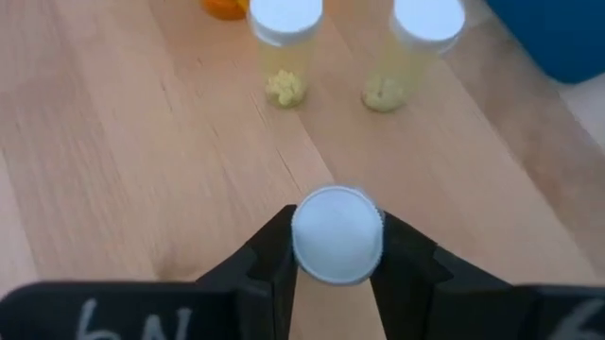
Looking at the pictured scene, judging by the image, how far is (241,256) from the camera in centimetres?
6.9

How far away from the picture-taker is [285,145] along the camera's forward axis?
16.0 cm

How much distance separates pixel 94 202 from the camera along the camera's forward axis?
0.147 m

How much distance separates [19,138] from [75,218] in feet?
0.176

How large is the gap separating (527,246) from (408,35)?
4.66 inches

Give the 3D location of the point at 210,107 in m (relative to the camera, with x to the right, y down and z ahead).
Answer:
(-0.049, -0.034, 0.165)

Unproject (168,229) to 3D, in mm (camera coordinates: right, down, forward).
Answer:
(-63, 28, 145)

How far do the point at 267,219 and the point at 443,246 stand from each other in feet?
0.283

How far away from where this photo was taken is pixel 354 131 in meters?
0.164

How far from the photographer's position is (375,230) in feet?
0.280

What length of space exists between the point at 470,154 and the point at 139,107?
178 millimetres

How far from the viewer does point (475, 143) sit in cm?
16.5

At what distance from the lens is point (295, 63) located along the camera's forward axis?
0.422 feet

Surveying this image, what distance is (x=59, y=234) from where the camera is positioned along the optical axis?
0.142 meters

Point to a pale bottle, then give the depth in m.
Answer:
(337, 234), 0.084 m

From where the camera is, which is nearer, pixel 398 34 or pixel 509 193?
pixel 398 34

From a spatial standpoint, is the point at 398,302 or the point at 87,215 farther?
the point at 87,215
